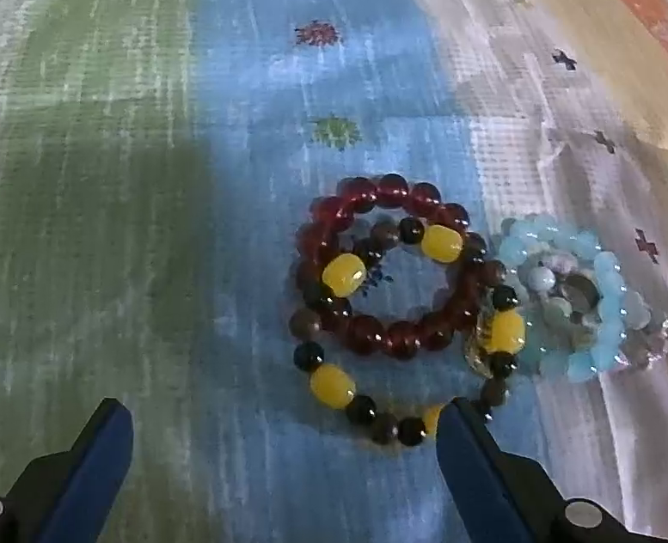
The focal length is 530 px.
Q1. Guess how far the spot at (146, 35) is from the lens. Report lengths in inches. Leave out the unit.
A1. 8.2

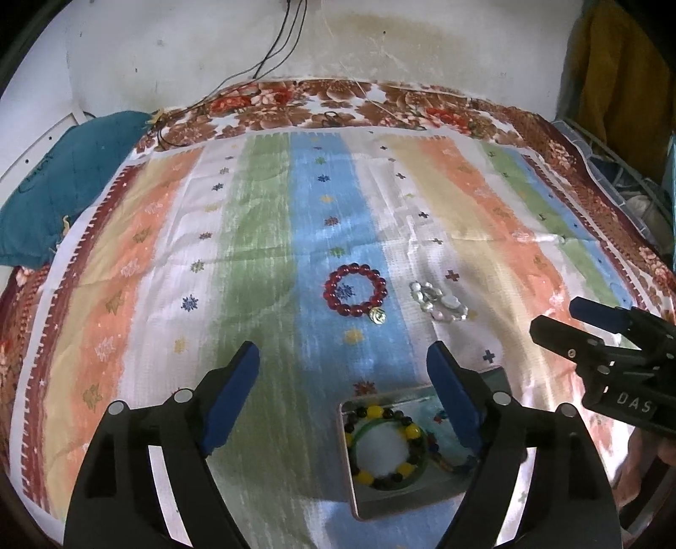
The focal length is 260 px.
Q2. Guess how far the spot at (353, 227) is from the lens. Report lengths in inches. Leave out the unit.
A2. 14.0

